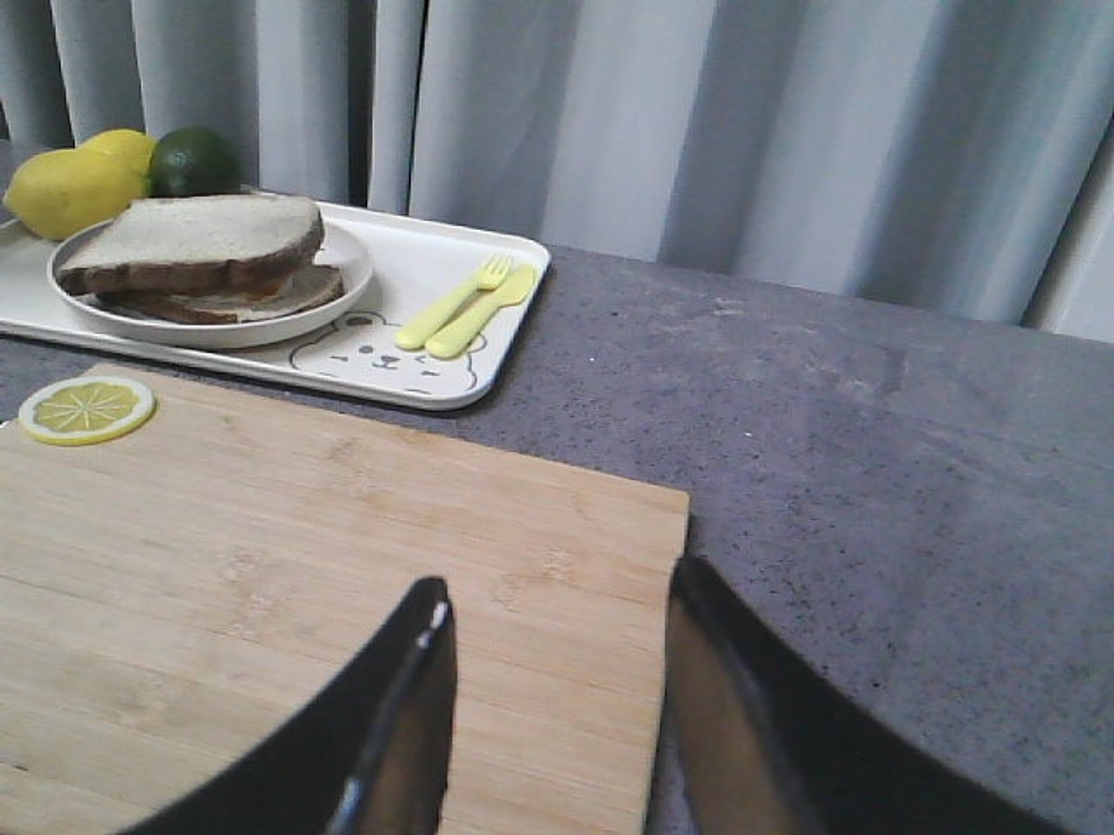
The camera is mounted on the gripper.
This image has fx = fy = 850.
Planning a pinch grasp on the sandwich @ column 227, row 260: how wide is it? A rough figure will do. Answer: About 14 centimetres.
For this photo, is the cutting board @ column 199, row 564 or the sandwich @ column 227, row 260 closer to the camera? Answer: The cutting board.
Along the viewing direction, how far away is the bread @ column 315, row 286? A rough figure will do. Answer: About 56 centimetres.
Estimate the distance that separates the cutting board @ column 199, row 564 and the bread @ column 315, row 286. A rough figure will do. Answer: About 25 centimetres.
